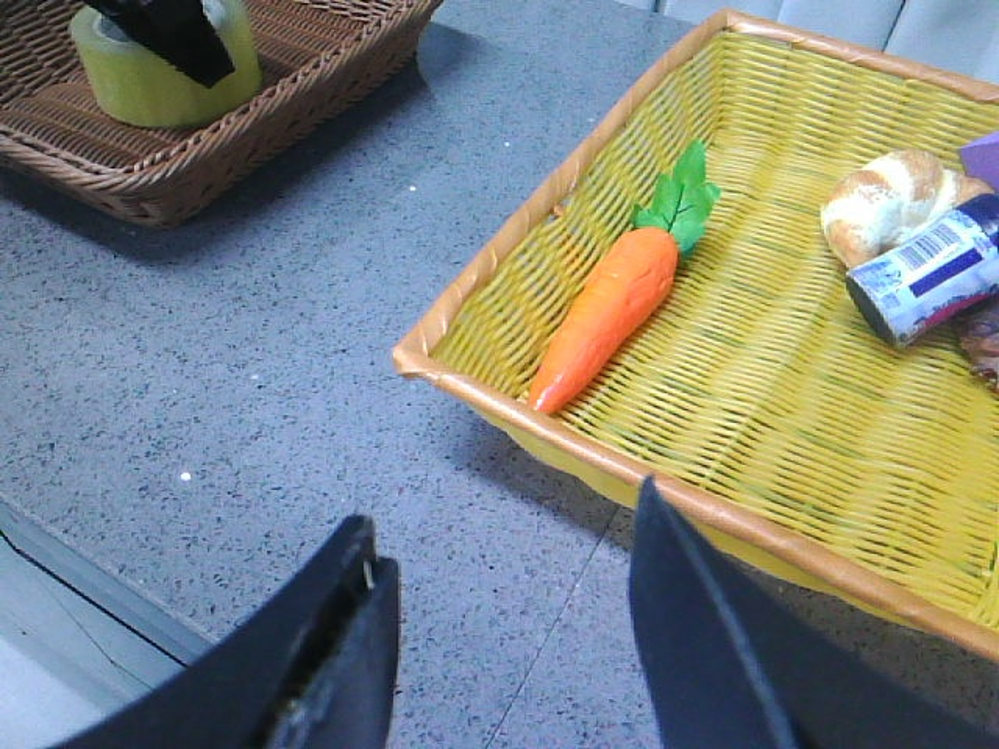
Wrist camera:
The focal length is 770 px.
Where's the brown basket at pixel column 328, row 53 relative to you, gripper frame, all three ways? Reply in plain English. Move 11.0 cm to the left, 7.8 cm up and 42.2 cm forward.
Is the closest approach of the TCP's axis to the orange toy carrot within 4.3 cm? Nope
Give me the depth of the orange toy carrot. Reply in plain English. 39.1 cm.
